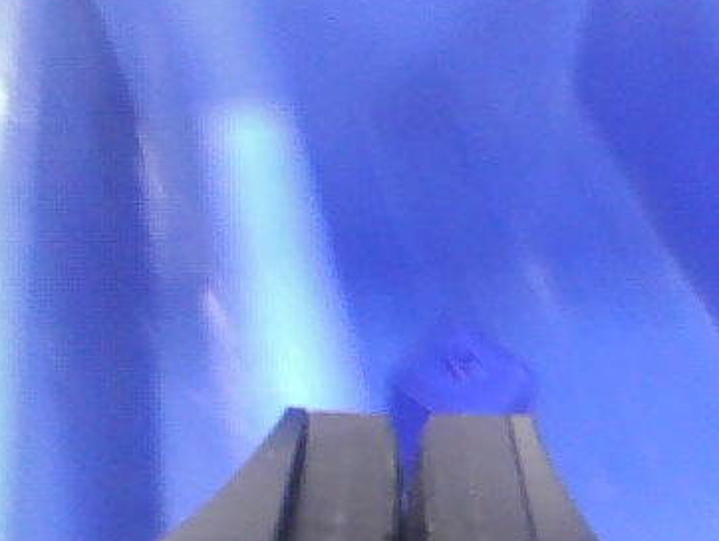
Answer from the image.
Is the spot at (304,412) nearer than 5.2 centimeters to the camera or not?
nope
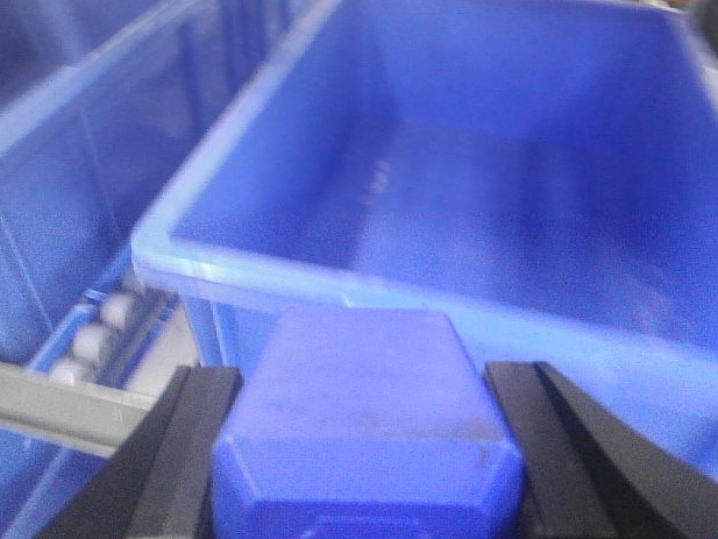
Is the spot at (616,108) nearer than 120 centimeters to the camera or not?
yep
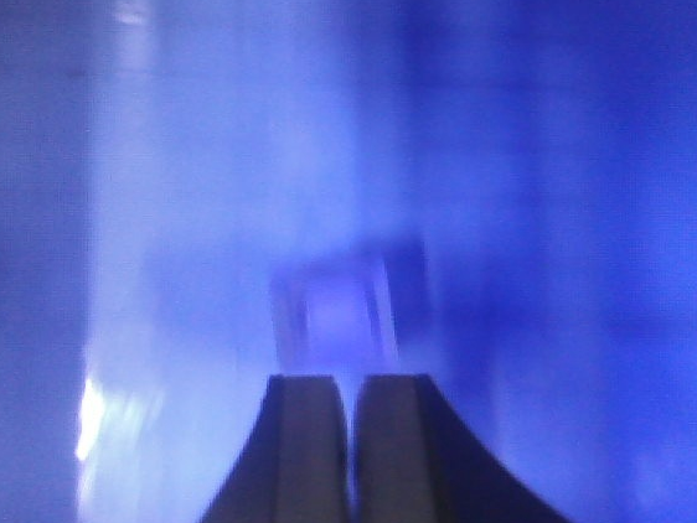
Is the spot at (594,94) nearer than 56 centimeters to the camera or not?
yep
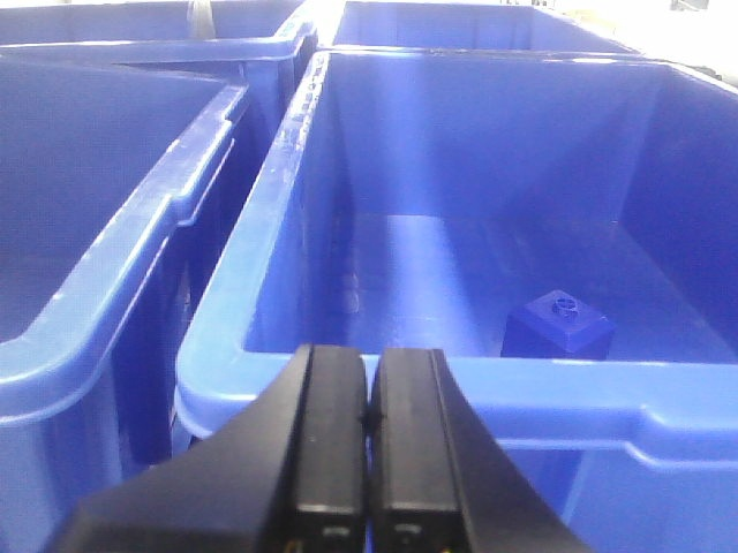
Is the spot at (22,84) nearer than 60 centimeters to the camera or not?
yep
